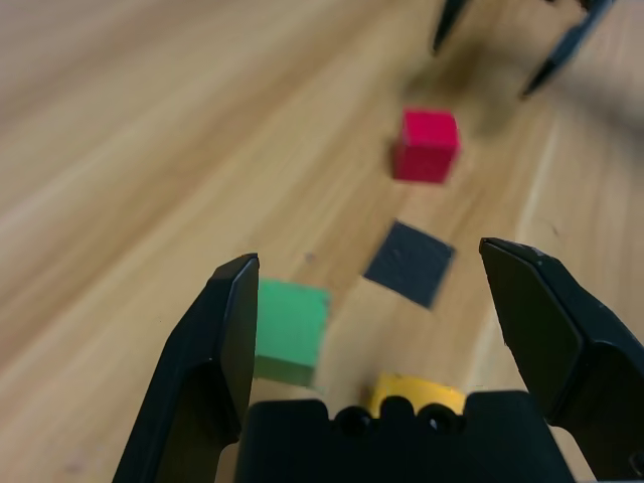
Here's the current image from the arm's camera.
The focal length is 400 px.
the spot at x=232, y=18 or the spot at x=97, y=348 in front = spot at x=97, y=348
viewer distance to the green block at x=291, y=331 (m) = 0.194
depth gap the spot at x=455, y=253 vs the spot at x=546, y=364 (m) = 0.186
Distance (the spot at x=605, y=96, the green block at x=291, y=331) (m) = 0.398
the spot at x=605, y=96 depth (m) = 0.388
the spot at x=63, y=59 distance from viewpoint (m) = 0.365
